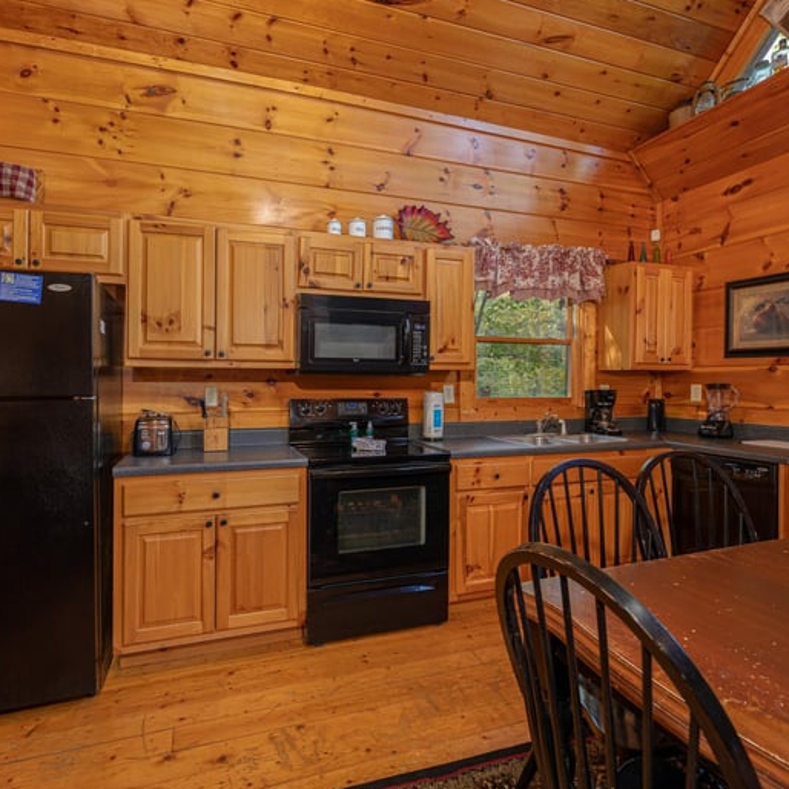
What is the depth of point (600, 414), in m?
3.699
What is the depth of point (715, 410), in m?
3.521
